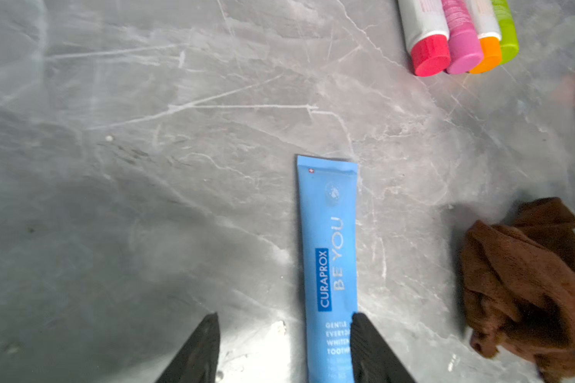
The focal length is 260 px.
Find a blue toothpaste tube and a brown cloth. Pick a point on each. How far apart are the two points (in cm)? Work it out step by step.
Blue toothpaste tube: at (328, 179), depth: about 17.2 cm
Brown cloth: at (531, 302), depth: about 17.4 cm
Difference in the image plane: about 15.8 cm
Depth difference = 17.4 - 17.2 = 0.2 cm
Straight-line distance = sqrt(difference in the image plane^2 + depth difference^2) = sqrt(15.8^2 + 0.2^2) = 15.8 cm
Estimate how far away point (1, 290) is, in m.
0.111
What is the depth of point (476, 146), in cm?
25.1
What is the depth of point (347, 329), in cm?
14.9
